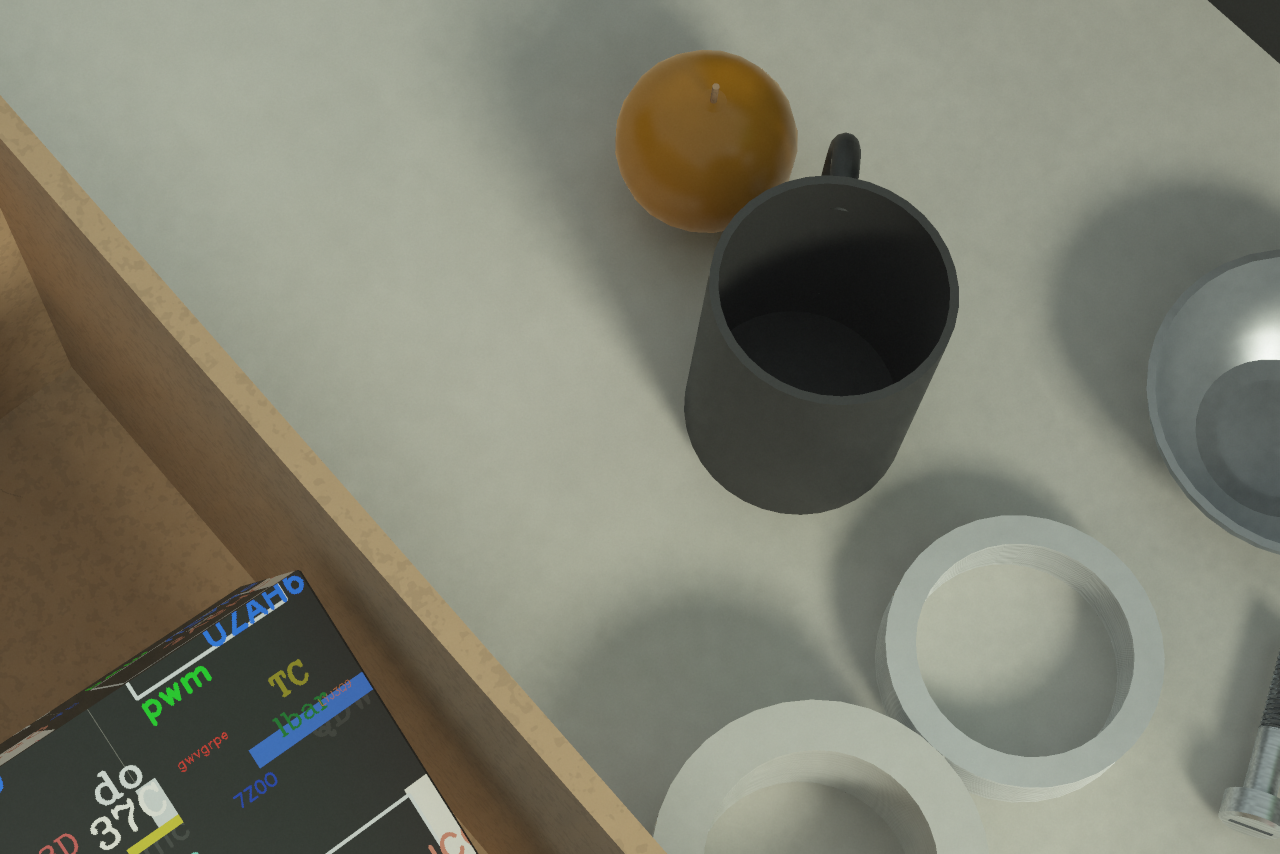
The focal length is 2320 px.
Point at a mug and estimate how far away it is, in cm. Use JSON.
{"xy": [822, 327], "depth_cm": 85.9}
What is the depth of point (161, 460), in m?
0.804
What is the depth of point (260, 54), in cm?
89.1
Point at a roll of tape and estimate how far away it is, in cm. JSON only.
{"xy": [1083, 576], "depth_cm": 81.8}
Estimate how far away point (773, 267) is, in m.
0.820
